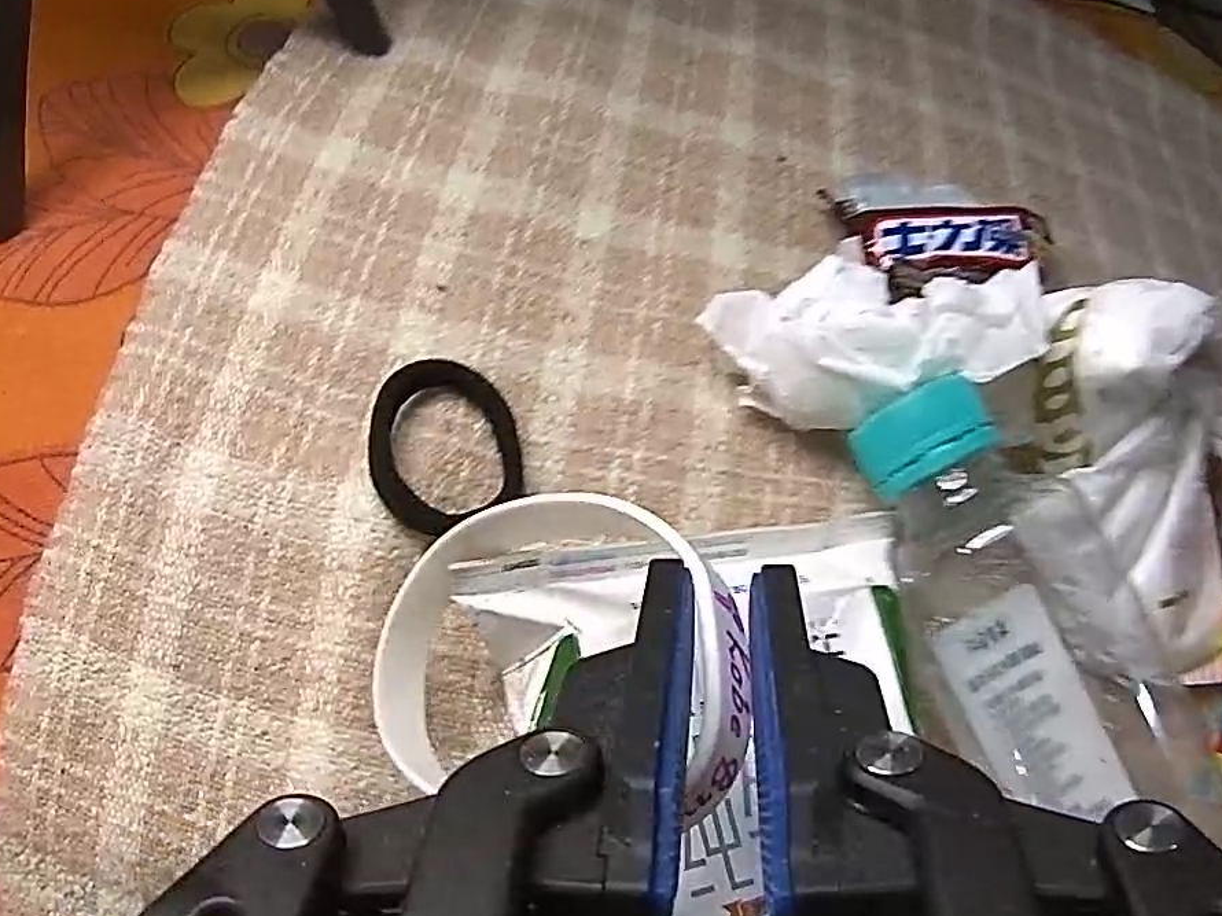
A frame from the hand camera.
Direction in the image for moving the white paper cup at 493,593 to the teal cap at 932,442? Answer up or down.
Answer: up
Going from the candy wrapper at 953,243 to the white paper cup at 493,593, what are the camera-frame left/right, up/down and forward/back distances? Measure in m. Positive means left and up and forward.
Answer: [0.117, -0.084, -0.093]
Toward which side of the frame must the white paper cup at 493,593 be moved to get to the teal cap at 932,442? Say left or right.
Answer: right
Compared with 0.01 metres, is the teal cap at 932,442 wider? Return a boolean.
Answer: True
